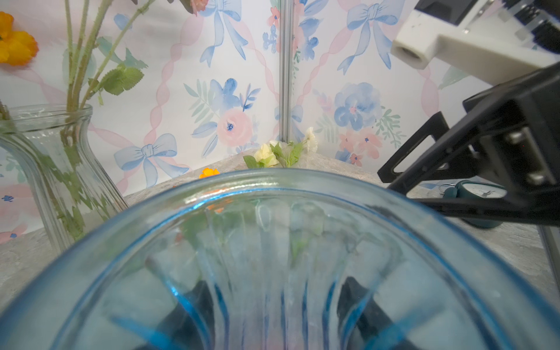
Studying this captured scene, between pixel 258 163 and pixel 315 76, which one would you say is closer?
pixel 258 163

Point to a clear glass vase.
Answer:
[45,157]

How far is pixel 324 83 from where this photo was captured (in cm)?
64.3

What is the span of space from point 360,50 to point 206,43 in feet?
1.384

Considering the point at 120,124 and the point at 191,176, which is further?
the point at 191,176

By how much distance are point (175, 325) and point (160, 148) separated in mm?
559

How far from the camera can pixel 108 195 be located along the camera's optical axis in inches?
11.19

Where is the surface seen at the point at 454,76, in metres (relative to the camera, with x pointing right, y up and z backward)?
(0.398, 0.212, -0.437)

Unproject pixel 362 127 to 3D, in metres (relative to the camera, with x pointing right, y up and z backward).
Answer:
(0.267, 0.147, -0.609)

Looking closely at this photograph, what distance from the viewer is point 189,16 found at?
18.77 inches

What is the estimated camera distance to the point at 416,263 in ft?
0.200

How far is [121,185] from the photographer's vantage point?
0.482 metres

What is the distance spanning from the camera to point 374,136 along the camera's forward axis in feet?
1.946

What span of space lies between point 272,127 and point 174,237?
0.748m

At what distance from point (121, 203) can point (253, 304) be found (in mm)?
331

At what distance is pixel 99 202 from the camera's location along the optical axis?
27.3 centimetres

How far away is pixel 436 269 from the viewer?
0.059m

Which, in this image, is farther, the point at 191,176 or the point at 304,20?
the point at 304,20
